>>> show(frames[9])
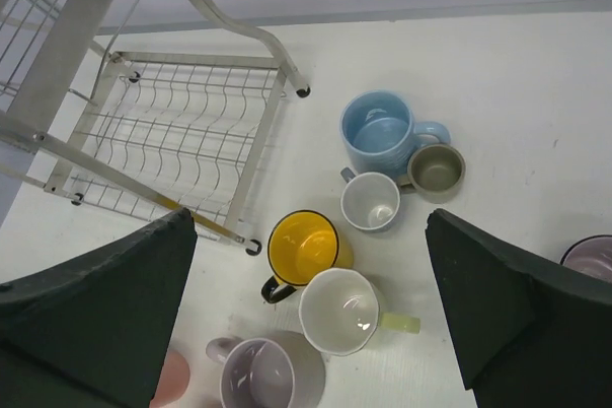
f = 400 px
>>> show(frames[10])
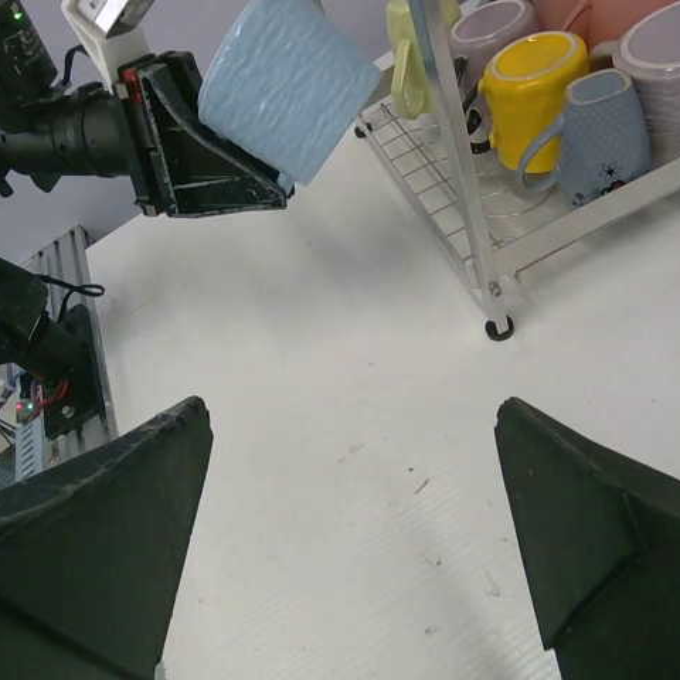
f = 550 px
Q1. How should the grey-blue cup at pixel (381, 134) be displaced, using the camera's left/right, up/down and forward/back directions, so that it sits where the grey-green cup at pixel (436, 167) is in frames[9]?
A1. Right 6.5 cm, down 4.8 cm, back 4.5 cm.

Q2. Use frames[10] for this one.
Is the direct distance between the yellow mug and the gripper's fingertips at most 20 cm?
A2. No.

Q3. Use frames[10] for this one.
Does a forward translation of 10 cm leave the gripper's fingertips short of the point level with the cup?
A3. Yes.

